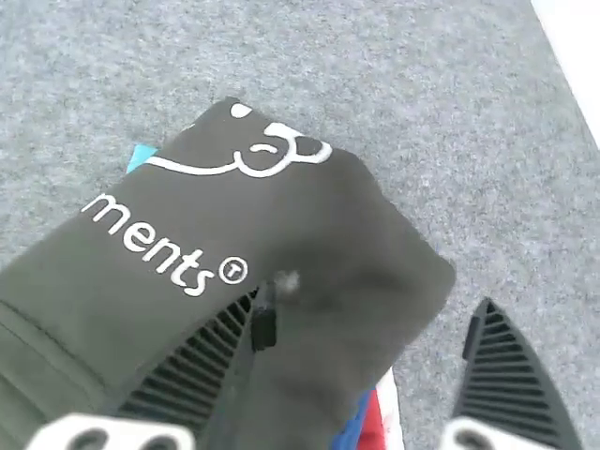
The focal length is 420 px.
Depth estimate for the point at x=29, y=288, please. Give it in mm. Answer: Approx. 181 millimeters.
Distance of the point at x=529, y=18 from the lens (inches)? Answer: Approx. 15 inches.
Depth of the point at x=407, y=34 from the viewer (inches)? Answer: Approx. 14 inches.
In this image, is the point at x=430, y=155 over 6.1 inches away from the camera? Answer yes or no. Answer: Yes.
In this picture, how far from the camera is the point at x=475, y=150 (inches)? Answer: Approx. 13 inches.
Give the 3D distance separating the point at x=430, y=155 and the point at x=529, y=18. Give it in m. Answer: Approx. 0.18 meters.
